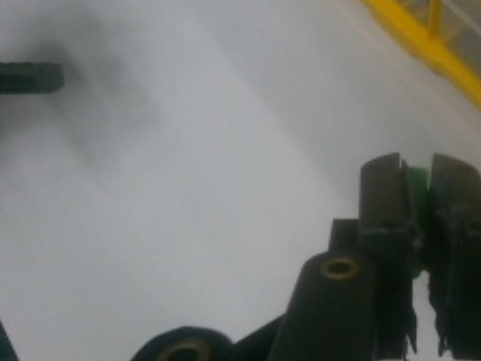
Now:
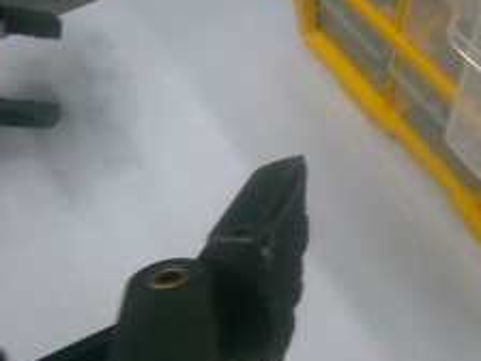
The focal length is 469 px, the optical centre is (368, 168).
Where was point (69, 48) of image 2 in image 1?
[74, 1]
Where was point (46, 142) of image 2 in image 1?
[61, 107]
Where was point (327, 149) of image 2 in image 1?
[364, 91]
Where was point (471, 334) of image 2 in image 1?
out of view
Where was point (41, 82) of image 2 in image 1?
[49, 42]
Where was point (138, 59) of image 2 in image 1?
[147, 6]
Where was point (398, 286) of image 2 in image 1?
hidden
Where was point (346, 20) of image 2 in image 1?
out of view
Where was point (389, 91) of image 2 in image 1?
[432, 17]
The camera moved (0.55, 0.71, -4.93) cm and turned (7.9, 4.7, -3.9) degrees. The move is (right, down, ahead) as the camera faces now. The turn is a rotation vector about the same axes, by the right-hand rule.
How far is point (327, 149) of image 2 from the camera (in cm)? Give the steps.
In image 1: (364, 91)
Lens distortion: small
Corrected for the turn = (364, 91) rotated by (-7.9, -4.7, 3.9) degrees = (329, 155)
Shift in y = 155 - 149 = 6 px, too small to triangulate
Depth: about 43.7 cm
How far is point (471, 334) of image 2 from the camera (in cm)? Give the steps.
In image 1: out of view, so can't triangulate
Depth: about 36.3 cm
